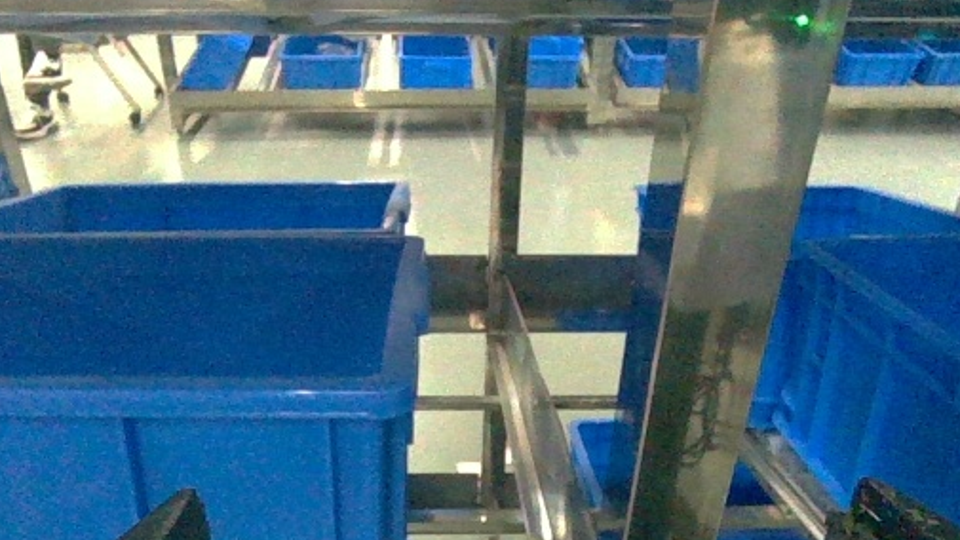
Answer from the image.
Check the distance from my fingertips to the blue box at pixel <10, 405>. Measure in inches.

It measures 13.1 in.

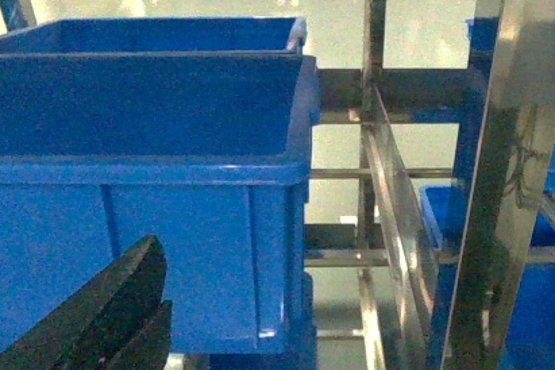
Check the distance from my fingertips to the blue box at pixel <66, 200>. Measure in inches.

It measures 13.6 in.

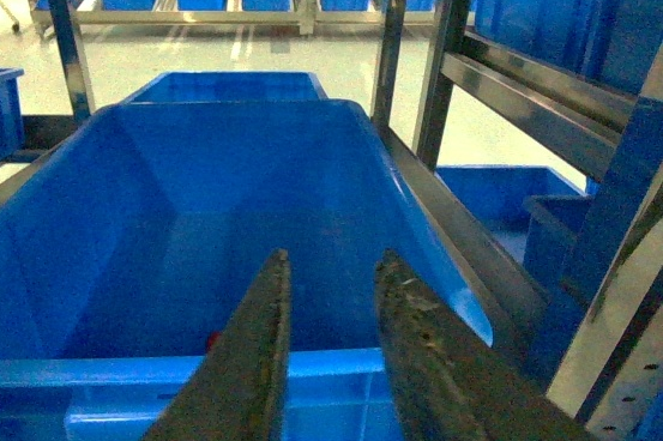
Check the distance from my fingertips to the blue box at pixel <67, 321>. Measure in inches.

It measures 17.0 in.

